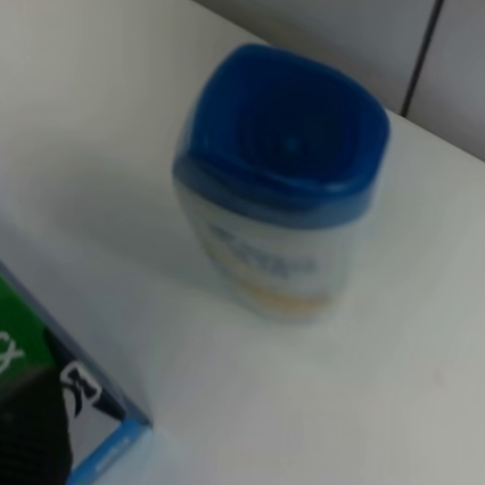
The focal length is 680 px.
Input: Should a planner that only sees the right half of the picture be able to grasp the toothpaste box at (19, 338)?
Output: no
Input: If the camera panned right, would the toothpaste box at (19, 338)'s distance from the centre of the view grow?
Output: yes
